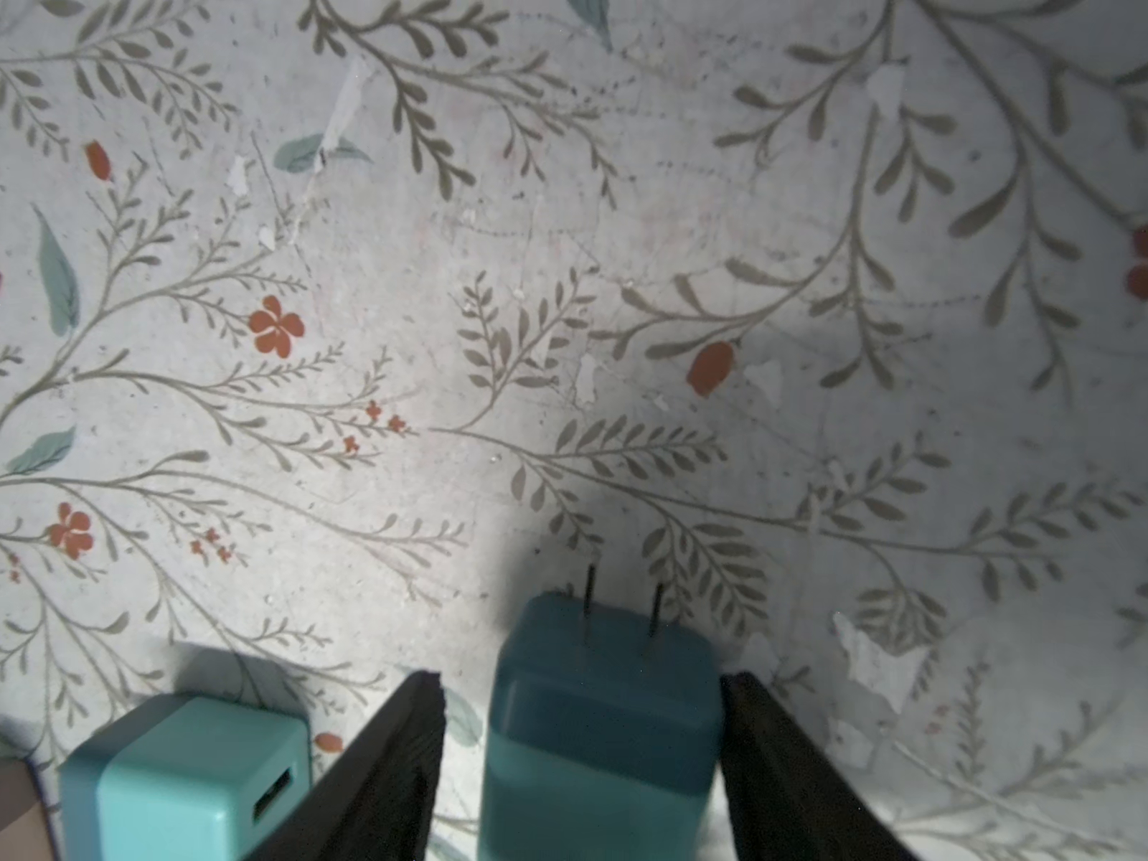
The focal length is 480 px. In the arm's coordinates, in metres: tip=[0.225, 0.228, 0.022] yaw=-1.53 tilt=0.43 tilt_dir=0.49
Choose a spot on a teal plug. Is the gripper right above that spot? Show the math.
Teal plug: at (603, 740)
Spot straight below the gripper: (591, 699)
Offset right in the picture ≈ 0.004 m
Offset up in the picture ≈ 0.000 m
Picture right, in the arm's axes = (cos(yaw), sin(yaw)) = (cos(-1.53), sin(-1.53)) = (0.041, -0.999)
Picture up, in the arm's axes = (-sin(yaw), cos(yaw)) = (0.999, 0.041)
Move = offset right · picture right + offset up · picture up = 0.004 · (0.041, -0.999) + 0.000 · (0.999, 0.041) = (0.000, -0.004) m
New position = tip + move = (0.225, 0.228) + (0.000, -0.004) = (0.225, 0.224) m
Distance to move = √(0.000² + (-0.004)²) = 0.004 m
Lined up (within 0.02 m)? 0.004 < 0.02, so yes
